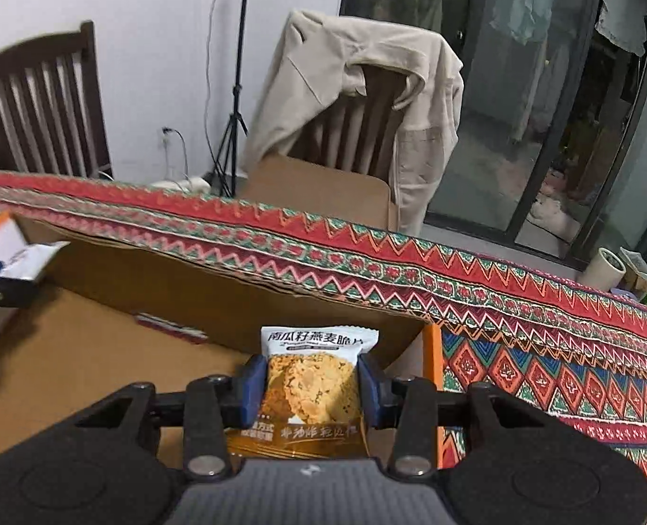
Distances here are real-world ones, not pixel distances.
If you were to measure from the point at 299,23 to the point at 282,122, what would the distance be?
0.288m

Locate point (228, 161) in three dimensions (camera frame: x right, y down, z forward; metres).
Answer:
(-0.461, -0.500, 1.629)

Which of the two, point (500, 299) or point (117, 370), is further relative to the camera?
point (500, 299)

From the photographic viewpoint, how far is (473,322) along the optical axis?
277 mm

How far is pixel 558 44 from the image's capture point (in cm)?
136.9

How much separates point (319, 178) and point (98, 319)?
2.510 feet

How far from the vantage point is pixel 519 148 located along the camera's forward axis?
1.794m

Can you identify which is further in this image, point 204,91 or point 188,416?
point 204,91

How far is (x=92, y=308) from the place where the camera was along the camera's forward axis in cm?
22.4

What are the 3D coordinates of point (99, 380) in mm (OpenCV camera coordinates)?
(-144, 74, 183)

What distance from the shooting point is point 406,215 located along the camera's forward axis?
3.299 feet

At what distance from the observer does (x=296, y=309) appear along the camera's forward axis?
0.636 feet

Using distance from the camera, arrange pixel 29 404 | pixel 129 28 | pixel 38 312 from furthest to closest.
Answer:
pixel 129 28 → pixel 38 312 → pixel 29 404

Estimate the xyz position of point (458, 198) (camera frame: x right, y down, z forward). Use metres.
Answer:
(0.773, -0.374, 1.884)

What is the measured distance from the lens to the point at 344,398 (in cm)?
12.0

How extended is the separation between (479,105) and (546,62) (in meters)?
0.554

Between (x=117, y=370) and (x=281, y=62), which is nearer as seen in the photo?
(x=117, y=370)

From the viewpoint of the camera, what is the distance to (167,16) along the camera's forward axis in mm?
922

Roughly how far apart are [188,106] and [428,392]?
150.0 centimetres

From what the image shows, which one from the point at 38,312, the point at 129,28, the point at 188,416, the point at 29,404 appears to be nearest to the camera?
the point at 188,416

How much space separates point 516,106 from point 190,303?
7.238 ft

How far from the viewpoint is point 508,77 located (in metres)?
1.645

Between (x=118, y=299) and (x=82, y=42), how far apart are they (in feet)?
2.935
